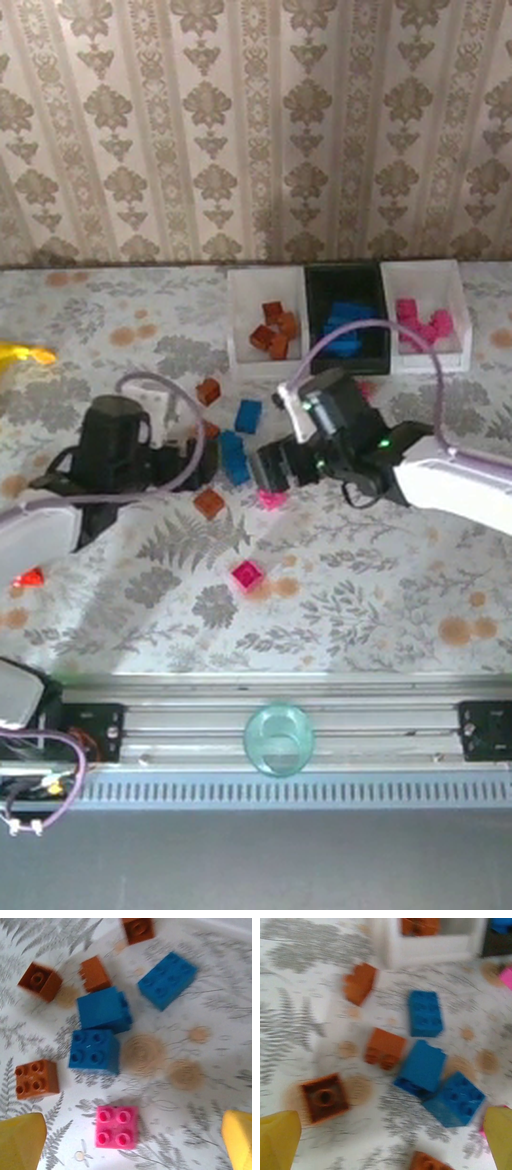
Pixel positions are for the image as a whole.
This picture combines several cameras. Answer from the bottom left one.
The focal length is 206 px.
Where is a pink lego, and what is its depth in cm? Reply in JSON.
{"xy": [116, 1127], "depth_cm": 15.8}
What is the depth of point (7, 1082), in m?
0.209
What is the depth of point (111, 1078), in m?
0.190
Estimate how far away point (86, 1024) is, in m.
0.175
